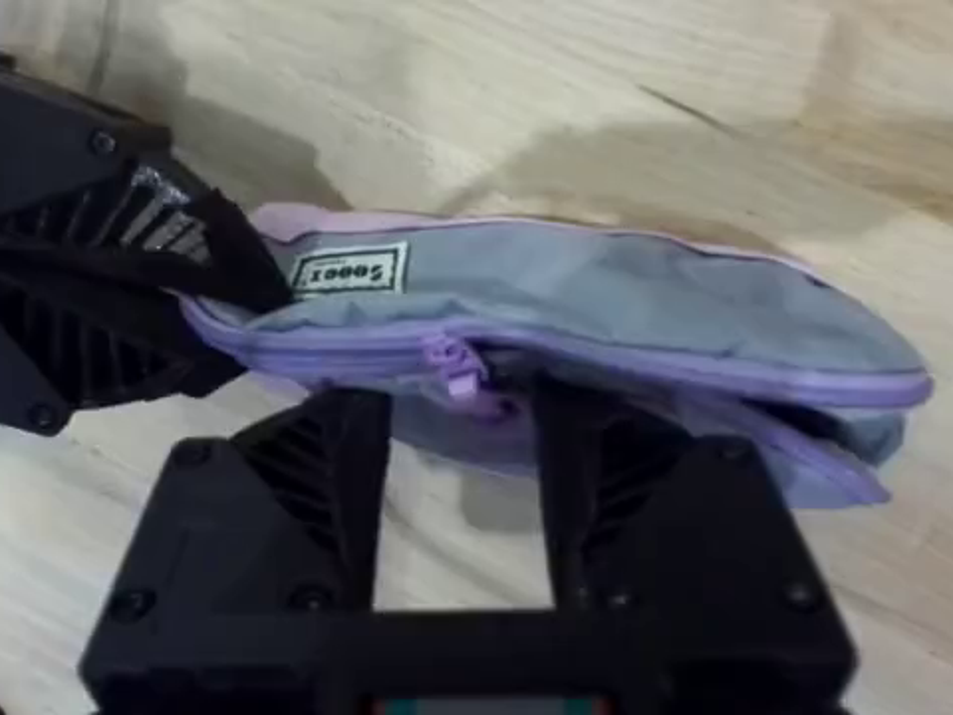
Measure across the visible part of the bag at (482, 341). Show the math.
Physical size ≈ 20.3 cm
Endpoints: (182, 305), (929, 395)
Size in the image = sqrt((929 - 182)^2 + (395 - 305)^2) = 752 px
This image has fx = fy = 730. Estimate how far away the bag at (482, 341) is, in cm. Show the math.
Distance = focal length * physical size / size in the image = 730 * 20.3 / 752 = 19.7 cm
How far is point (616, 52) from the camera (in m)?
0.253
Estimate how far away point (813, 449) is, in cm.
20.1
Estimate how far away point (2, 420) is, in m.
0.195
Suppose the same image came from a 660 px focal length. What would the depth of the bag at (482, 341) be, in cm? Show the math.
Distance = focal length * physical size / size in the image = 660 * 20.3 / 752 = 17.8 cm
